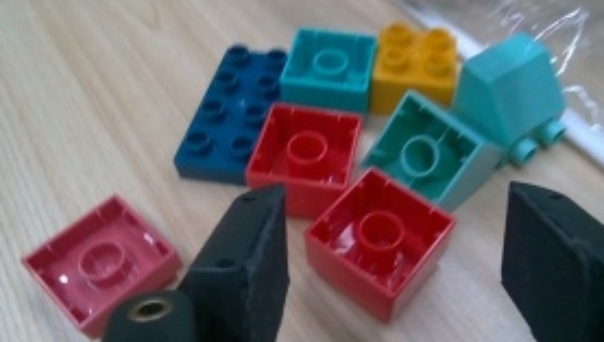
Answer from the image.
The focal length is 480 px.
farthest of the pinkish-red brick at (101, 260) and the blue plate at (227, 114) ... blue plate
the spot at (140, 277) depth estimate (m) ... 0.139
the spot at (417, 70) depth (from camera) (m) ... 0.178
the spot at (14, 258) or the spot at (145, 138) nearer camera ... spot at (14, 258)
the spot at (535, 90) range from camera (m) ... 0.161
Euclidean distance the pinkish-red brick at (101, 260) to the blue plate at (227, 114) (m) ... 0.067
